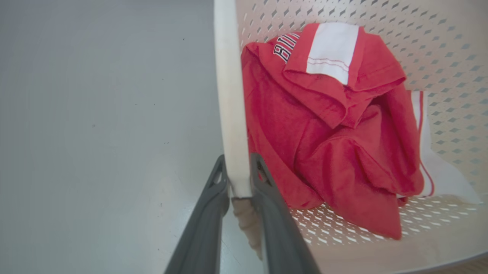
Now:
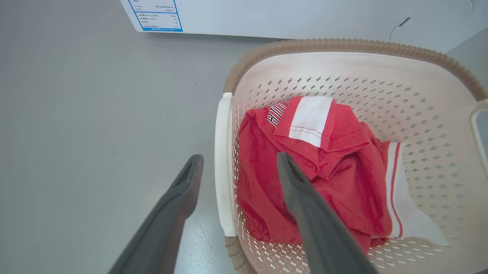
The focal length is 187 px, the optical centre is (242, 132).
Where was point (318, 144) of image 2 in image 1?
[344, 81]
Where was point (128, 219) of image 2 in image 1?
[89, 188]
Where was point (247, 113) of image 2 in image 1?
[246, 47]
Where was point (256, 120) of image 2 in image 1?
[259, 56]
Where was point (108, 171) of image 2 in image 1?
[55, 127]
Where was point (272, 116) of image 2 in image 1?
[281, 48]
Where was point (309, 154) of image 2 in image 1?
[334, 92]
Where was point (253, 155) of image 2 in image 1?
[255, 101]
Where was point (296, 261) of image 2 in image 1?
[318, 229]
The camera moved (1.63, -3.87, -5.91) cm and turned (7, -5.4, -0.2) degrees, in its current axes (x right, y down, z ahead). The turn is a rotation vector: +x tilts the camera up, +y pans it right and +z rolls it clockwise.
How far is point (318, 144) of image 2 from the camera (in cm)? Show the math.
Match in image 1: (344, 81)
Lens distortion: small
With the camera's turn undone = (344, 81) rotated by (-7, 5.4, 0.2) degrees = (365, 103)
Parallax in x = 365 − 318 = 47 px
Pixels from centre = 365 − 242 = 123 px
Depth = (focal length × move right − pixels from centre × move ahead) / parallax = (187 × 1.63 − 123 × (-5.91)) / 47 = (304.81 − (-726.93)) / 47 = 1031.74 / 47 = 22.0 cm
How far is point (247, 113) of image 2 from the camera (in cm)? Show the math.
Match in image 1: (246, 47)
Lens distortion: small
With the camera's turn undone = (246, 47) rotated by (-7, 5.4, 0.2) degrees = (263, 73)
Parallax in y = 73 − 113 = -40 px
Pixels from centre = 73 − 132 = -59 px
Depth = (focal length × move down − pixels from centre × move ahead) / parallax = (187 × (-3.87) − (-59) × (-5.91)) / (-40) = (-723.69 − 348.69) / (-40) = -1072.38 / (-40) = 26.8 cm
